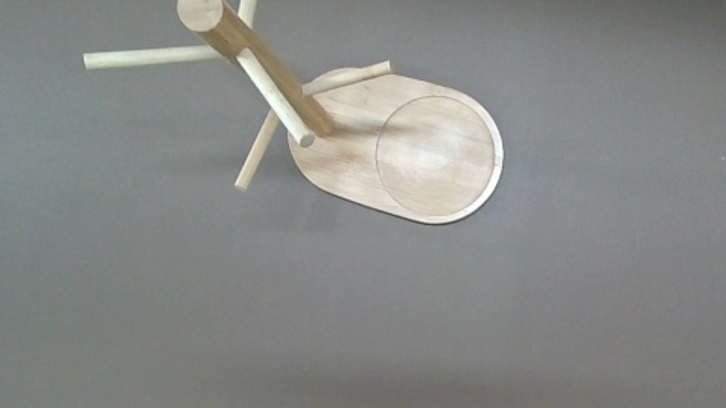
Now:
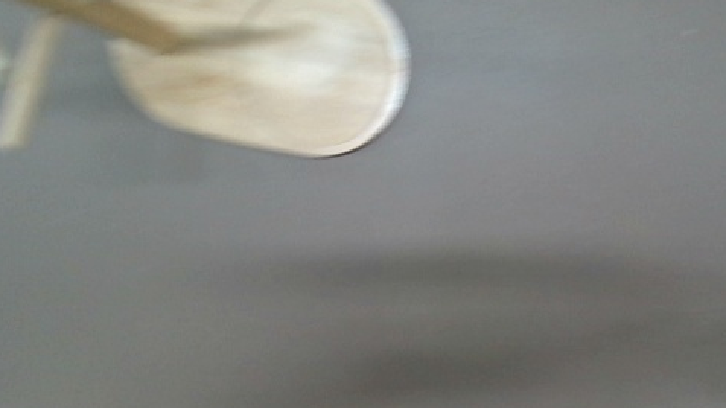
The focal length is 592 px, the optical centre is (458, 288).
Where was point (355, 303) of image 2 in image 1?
[439, 343]
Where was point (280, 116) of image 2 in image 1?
[403, 189]
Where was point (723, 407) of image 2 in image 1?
out of view
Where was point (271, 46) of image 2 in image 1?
[405, 138]
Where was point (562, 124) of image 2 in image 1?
[620, 217]
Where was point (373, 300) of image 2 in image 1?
[454, 342]
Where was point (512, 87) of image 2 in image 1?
[583, 186]
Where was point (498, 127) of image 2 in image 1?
[569, 214]
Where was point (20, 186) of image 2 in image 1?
[196, 222]
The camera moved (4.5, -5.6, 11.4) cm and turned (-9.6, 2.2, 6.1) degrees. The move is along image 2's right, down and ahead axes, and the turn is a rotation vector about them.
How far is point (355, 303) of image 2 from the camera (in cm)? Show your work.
Same point in image 1: (439, 343)
Lens distortion: small
With the camera's turn undone = (439, 343) rotated by (9.6, -2.2, -6.1) degrees = (417, 247)
Disparity in x = 417 - 355 = 62 px
Pixels from centre = 417 - 458 = -41 px
Depth = (focal length * move right - pixels from centre * move ahead) / disparity = (592 * 4.5 - (-41) * 11.4) / 62 = (2664 - (-467.4)) / 62 = 3131.4 / 62 = 50.5 cm
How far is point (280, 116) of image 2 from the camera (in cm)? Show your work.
Same point in image 1: (403, 189)
Lens distortion: small
With the camera's turn undone = (403, 189) rotated by (9.6, -2.2, -6.1) degrees = (361, 91)
Disparity in x = 361 - 280 = 81 px
Pixels from centre = 361 - 458 = -97 px
Depth = (focal length * move right - pixels from centre * move ahead) / disparity = (592 * 4.5 - (-97) * 11.4) / 81 = (2664 - (-1105.8)) / 81 = 3769.8 / 81 = 46.5 cm
